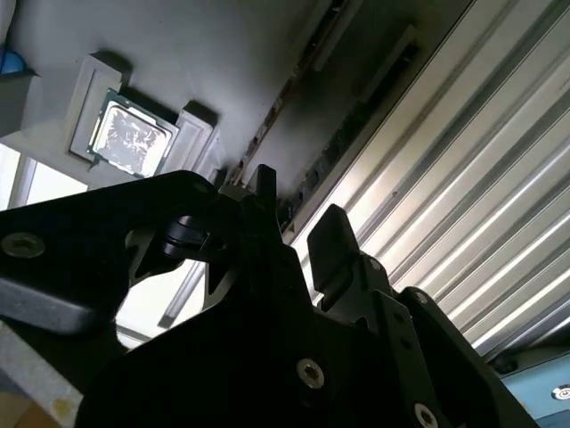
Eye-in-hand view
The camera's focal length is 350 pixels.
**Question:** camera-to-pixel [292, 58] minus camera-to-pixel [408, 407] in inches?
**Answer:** Roughly 4.1 inches farther from the camera.

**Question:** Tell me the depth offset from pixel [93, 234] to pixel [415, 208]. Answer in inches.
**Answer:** 5.6 inches farther.

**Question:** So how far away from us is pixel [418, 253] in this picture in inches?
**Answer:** Close to 9.2 inches.

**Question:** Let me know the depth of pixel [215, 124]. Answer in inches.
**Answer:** I'd estimate 7.2 inches.

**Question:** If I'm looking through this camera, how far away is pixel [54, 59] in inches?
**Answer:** Somewhere near 6.6 inches.

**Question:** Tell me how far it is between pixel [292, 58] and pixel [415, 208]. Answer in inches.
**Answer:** It's about 4.6 inches.

